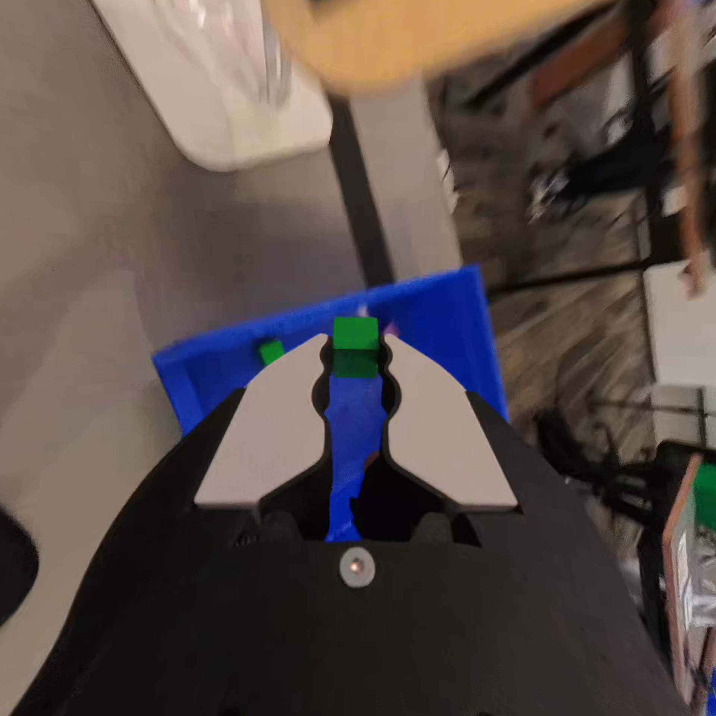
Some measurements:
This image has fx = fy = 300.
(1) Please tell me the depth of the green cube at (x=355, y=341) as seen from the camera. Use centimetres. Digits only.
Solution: 12.6
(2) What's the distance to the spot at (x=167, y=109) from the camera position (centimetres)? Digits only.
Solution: 24.2
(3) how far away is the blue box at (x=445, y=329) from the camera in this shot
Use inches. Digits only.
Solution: 14.0
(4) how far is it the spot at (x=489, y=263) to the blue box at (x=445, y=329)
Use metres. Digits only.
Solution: 1.630
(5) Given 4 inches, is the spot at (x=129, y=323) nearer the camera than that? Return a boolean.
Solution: False
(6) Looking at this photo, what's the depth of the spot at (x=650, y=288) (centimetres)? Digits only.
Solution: 329.7
